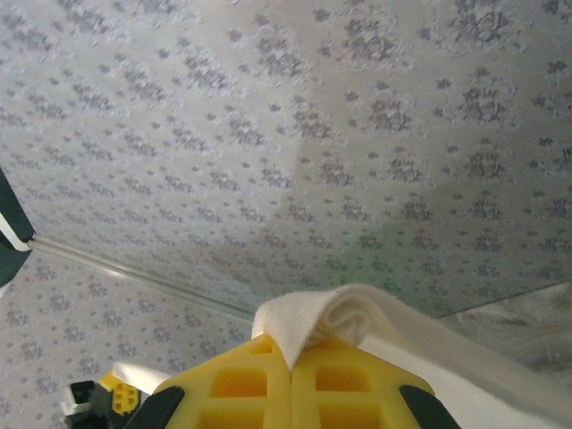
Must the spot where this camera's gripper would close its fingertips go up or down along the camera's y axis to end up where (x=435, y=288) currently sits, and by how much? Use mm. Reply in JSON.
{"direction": "down", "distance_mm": 106}

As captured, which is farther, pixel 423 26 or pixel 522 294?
pixel 522 294

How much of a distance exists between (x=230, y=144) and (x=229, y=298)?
620 millimetres

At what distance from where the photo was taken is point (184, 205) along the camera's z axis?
611 millimetres

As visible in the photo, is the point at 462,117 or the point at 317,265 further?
the point at 317,265

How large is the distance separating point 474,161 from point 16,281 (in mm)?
1004

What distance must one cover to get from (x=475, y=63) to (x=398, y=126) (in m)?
0.094

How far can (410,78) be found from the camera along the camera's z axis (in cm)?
32.8

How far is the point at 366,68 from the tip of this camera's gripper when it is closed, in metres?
0.302

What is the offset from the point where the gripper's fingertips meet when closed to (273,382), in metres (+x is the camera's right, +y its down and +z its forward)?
(-0.004, -0.004, -0.027)

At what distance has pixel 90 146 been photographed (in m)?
0.525

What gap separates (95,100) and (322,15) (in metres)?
0.313

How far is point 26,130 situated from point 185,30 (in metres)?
0.358

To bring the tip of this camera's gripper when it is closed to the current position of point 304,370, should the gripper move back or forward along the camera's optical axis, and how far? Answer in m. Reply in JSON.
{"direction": "back", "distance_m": 0.024}

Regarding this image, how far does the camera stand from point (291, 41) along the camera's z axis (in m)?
0.323

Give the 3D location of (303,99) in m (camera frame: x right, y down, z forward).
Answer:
(0.017, -0.124, 0.374)

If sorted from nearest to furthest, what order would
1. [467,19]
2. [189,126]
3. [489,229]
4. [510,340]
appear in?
[467,19], [189,126], [489,229], [510,340]

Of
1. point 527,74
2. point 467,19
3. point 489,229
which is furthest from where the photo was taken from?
point 489,229

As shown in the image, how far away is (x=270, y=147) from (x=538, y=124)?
0.947 feet

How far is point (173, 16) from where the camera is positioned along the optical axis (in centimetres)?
32.7

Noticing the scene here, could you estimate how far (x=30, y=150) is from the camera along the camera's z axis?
0.571 metres

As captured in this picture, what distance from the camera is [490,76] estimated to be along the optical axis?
30.9cm

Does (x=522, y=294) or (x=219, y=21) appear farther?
(x=522, y=294)

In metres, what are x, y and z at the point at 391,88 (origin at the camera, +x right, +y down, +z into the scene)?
(0.102, -0.124, 0.340)

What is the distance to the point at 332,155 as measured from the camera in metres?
0.435

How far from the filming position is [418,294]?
0.707 metres

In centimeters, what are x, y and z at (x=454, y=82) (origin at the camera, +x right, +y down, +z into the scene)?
(15.5, -12.3, 32.2)
